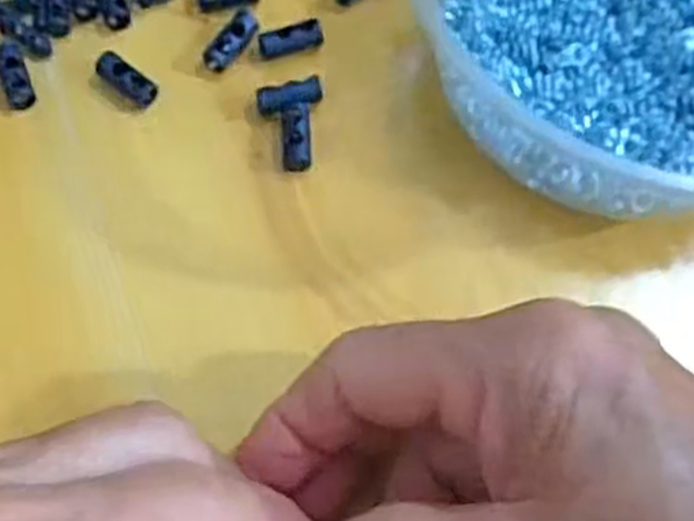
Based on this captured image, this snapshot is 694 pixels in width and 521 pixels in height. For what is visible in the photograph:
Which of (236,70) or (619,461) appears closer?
(619,461)

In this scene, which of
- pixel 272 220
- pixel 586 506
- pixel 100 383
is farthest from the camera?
pixel 272 220

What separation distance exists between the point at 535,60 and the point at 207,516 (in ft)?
0.512

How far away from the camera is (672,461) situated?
0.160m

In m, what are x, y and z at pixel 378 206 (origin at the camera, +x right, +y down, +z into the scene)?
(0.008, -0.014, 0.262)

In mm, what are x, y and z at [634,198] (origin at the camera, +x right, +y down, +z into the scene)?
(71, -15, 243)

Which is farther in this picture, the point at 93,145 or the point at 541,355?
the point at 93,145

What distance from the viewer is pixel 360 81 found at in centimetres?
27.7

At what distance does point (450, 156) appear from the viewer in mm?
268

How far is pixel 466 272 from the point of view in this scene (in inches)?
10.05

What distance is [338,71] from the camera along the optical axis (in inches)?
10.95

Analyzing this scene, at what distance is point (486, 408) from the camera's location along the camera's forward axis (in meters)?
0.176

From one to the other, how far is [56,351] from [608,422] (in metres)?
0.141

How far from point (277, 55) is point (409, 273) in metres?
0.076

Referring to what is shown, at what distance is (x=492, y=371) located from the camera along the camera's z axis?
17.5cm

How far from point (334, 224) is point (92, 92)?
7.9cm

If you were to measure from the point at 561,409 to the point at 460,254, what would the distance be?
9.5cm

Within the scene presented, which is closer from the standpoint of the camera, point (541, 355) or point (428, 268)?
point (541, 355)

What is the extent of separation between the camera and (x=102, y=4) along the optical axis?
276 mm

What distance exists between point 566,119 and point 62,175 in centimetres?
13.7

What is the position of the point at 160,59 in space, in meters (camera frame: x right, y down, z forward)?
(-0.054, -0.057, 0.273)

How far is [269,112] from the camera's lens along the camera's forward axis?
0.268 metres

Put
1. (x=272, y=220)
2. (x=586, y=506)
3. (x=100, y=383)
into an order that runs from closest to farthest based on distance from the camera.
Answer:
(x=586, y=506) < (x=100, y=383) < (x=272, y=220)
